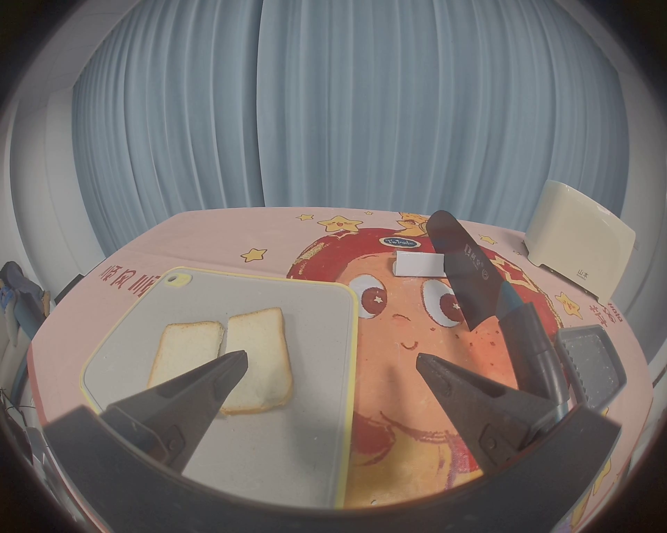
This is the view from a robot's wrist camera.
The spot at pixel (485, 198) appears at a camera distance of 75.9cm.
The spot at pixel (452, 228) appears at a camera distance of 16.6cm.
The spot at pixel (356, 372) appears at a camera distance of 11.3cm.
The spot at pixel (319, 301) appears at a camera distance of 16.5cm.
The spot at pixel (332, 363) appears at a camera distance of 11.6cm.
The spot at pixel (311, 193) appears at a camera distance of 86.3cm.
